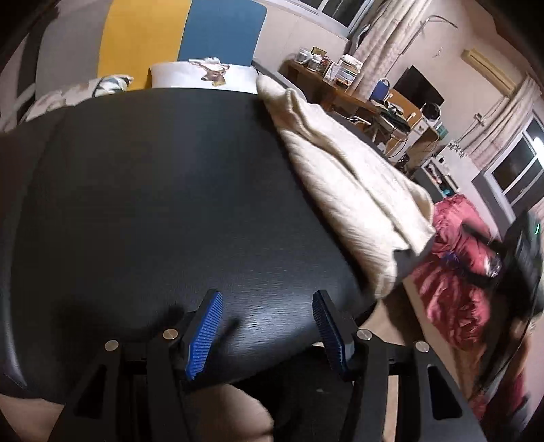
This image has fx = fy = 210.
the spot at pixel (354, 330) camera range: 8 cm
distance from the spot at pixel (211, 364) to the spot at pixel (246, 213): 17 cm
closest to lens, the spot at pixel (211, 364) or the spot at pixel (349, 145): the spot at pixel (211, 364)
